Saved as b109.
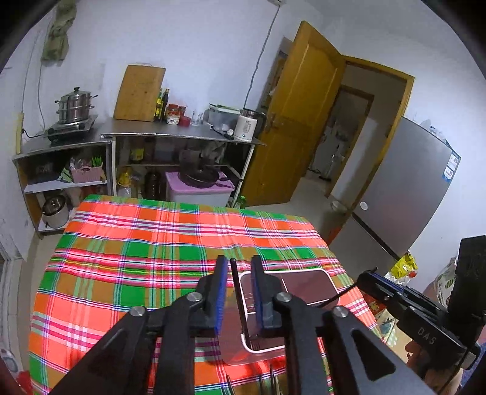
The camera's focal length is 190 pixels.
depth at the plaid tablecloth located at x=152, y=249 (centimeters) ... 35.3
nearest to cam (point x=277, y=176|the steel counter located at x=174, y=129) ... steel counter located at x=174, y=129
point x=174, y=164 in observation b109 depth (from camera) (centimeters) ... 142.5
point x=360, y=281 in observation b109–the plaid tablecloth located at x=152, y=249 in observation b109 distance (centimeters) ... 36.7
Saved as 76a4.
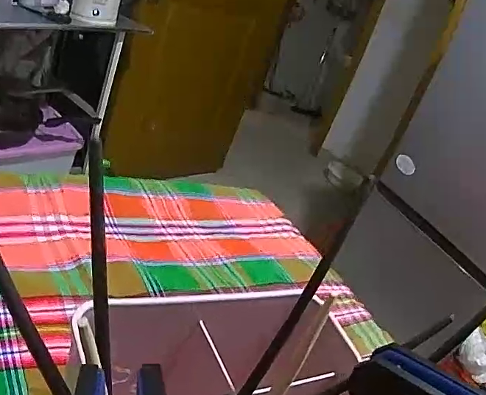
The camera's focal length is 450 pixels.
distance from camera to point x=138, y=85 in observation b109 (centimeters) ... 97.8
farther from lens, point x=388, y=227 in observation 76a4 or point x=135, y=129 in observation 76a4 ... point x=135, y=129 in observation 76a4
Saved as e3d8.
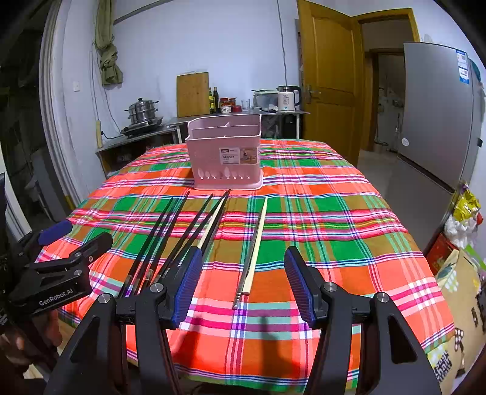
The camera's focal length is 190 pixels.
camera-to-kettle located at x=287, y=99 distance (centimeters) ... 134.7
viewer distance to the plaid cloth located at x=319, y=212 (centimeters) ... 29.3
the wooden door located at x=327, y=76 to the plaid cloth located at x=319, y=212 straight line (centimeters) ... 177.6
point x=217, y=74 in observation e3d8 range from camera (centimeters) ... 149.8
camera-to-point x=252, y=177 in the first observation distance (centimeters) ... 172.3
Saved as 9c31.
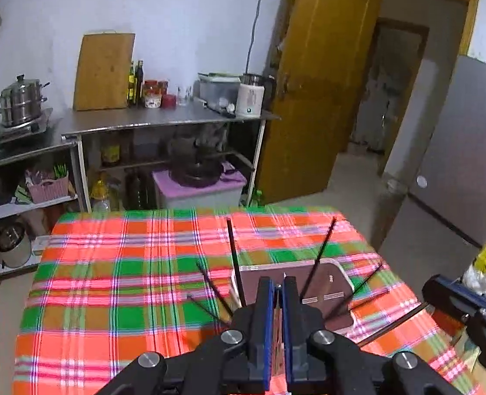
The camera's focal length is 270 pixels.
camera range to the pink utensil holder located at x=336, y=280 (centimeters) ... 33.4
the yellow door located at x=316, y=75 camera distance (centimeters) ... 164.6
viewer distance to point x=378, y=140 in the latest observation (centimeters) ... 372.7
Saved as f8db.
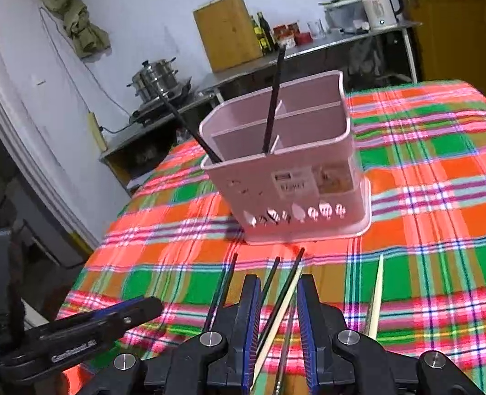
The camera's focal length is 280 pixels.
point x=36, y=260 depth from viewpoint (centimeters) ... 234.0
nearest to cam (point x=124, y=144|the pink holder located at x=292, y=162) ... pink holder located at x=292, y=162
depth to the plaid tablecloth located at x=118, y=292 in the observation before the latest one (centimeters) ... 39.7
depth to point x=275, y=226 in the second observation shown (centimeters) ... 62.2
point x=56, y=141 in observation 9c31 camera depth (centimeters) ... 95.2
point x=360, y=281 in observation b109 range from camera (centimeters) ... 15.0
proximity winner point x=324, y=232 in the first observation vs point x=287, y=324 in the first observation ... point x=287, y=324 in the first observation
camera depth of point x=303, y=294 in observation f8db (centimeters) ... 10.2
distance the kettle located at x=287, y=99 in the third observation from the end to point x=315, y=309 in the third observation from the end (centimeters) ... 161.0
